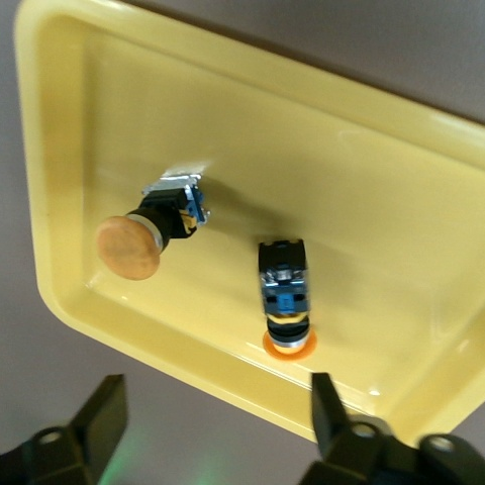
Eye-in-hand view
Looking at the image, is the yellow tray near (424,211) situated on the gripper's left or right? right
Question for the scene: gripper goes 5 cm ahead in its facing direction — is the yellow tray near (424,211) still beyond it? Yes.
